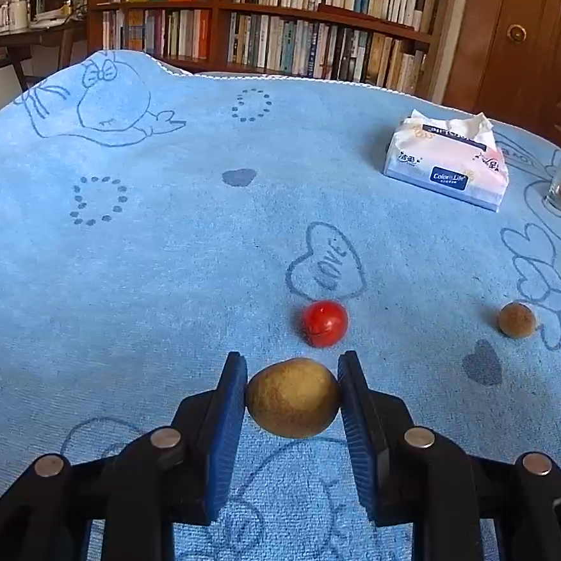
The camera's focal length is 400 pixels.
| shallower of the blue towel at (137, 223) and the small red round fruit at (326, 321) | the small red round fruit |
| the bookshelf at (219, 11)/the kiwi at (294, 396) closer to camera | the kiwi |
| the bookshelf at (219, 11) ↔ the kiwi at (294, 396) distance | 61 inches |
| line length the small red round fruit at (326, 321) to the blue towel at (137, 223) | 6 inches |
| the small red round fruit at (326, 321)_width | 1 inch |
